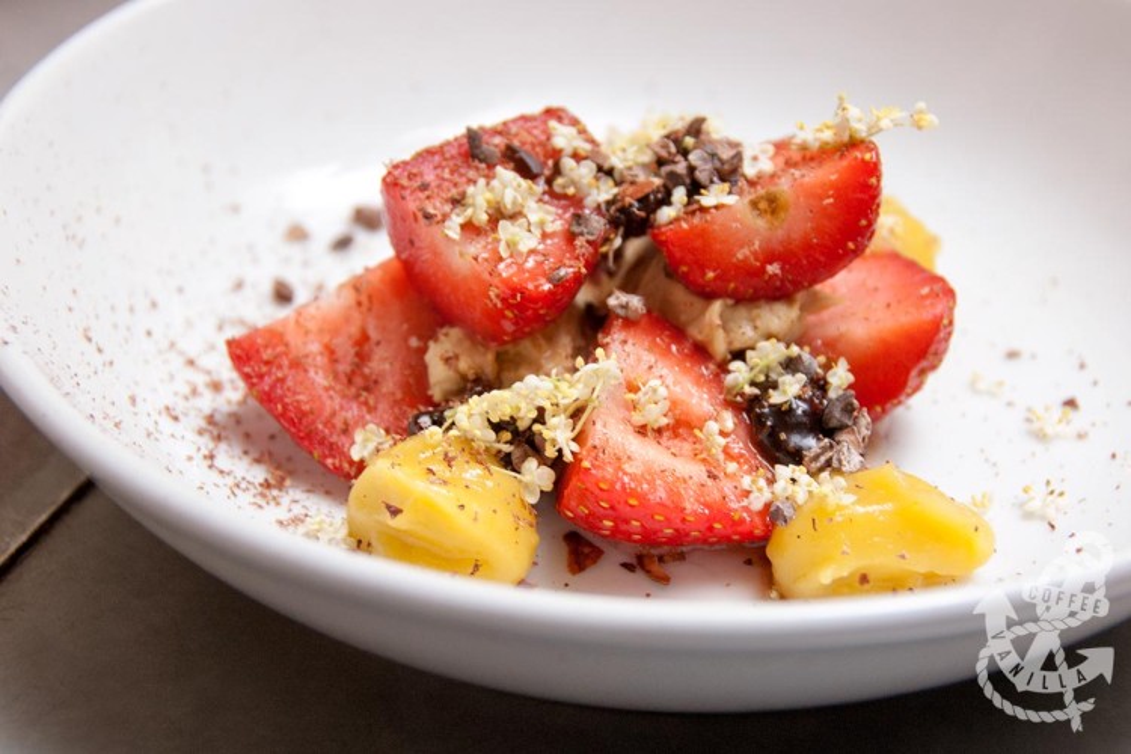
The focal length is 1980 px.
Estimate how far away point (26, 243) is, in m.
0.29
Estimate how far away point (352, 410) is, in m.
0.28
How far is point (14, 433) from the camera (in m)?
0.30
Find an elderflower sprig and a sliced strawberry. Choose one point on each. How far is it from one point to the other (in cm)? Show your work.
Elderflower sprig: at (861, 124), depth ≈ 27.6 cm
Sliced strawberry: at (781, 225), depth ≈ 27.6 cm
Difference in the image plane ≈ 1.8 cm
Depth difference = 27.6 - 27.6 = 0.0 cm
Straight-line distance = sqrt(difference in the image plane^2 + depth difference^2) = sqrt(1.8^2 + 0.0^2) = 1.8 cm
